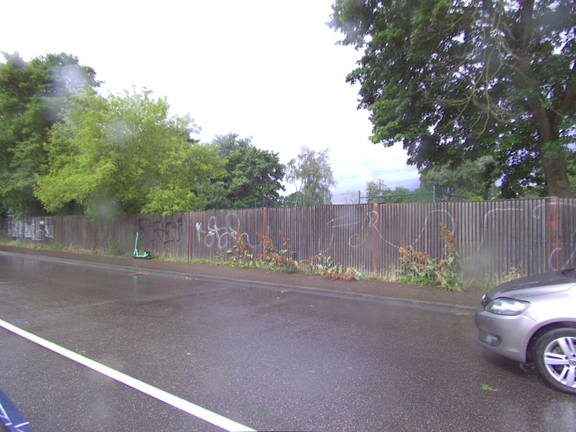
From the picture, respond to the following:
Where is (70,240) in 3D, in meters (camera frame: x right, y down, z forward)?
(-12.86, 1.40, 20.90)

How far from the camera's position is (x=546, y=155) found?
15.6 m

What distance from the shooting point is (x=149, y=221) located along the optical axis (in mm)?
16419

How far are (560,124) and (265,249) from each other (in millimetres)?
11737

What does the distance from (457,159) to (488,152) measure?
151 cm

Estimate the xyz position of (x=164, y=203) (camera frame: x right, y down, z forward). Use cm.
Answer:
(-529, -52, 1525)

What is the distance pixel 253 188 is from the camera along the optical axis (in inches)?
2553

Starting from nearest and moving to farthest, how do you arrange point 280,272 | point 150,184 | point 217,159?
1. point 280,272
2. point 150,184
3. point 217,159

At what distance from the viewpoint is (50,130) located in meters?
21.6

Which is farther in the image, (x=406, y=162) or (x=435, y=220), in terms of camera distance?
(x=406, y=162)

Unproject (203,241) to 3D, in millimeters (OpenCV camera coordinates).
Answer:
(-3364, 998, 14238)

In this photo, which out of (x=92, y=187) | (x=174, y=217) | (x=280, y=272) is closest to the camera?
(x=280, y=272)

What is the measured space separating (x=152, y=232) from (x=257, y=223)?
20.8 ft

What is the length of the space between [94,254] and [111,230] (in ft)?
4.95

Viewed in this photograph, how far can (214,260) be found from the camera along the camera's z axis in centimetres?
1388

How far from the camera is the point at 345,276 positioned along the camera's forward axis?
10.1 meters

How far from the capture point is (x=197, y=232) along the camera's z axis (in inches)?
571

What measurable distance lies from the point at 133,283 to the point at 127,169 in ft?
20.3

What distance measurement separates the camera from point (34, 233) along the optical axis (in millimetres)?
24057

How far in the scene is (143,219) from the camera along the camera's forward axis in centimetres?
1672

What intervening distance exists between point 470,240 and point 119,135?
14.6 metres

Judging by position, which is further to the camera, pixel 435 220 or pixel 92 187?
pixel 92 187
